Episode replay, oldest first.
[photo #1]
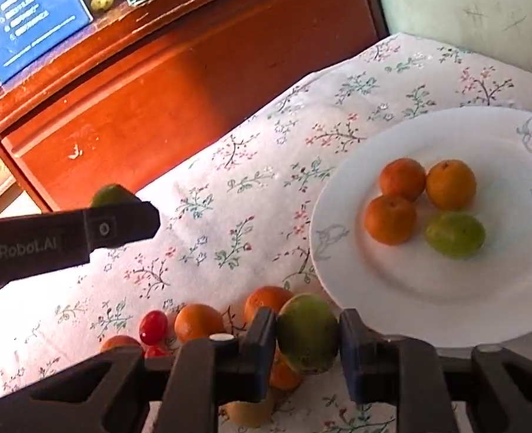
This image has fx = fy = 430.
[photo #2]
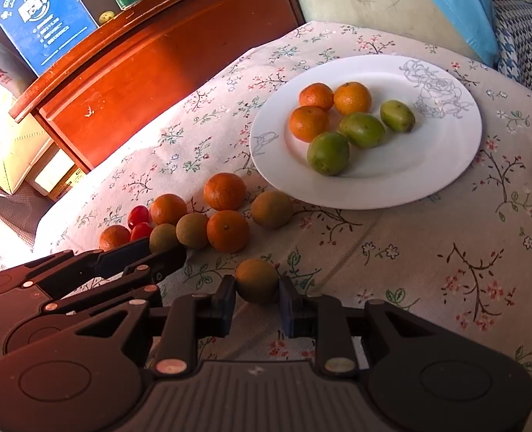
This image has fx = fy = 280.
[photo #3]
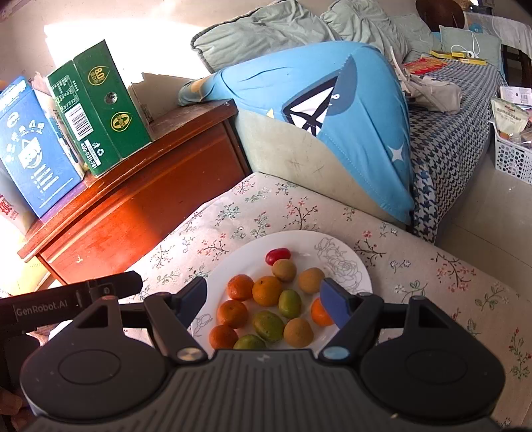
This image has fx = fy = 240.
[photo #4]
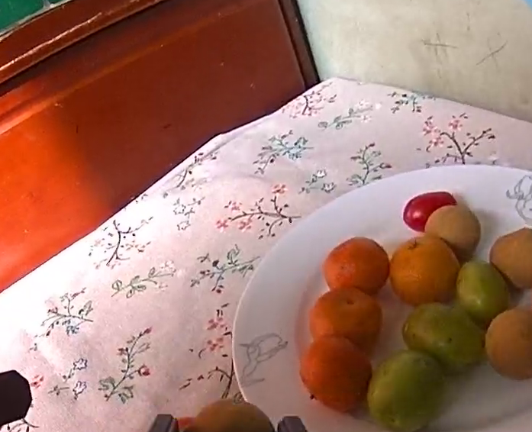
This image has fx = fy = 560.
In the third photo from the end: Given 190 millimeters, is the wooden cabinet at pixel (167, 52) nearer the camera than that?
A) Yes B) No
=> B
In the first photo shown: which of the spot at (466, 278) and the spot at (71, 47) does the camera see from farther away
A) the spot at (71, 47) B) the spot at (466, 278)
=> A
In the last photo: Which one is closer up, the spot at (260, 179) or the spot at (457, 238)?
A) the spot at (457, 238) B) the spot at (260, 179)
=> A
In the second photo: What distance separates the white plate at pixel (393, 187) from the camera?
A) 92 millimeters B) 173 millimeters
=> B
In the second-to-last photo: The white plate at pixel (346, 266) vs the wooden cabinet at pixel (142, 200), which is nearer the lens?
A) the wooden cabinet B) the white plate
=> B
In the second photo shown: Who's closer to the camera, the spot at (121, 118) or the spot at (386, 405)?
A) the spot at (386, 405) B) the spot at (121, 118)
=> A
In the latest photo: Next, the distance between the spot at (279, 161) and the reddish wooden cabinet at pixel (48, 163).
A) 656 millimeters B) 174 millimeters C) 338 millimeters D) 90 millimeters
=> B
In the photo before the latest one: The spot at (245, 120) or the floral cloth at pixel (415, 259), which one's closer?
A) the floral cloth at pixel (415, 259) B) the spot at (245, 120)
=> A
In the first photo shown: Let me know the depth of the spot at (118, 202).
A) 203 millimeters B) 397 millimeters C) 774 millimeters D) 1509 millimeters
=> A
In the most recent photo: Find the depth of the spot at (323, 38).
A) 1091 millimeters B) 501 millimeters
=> B
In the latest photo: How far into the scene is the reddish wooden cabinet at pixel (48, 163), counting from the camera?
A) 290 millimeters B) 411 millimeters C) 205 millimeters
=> B
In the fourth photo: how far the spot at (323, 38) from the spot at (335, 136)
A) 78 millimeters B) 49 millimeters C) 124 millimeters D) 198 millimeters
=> C
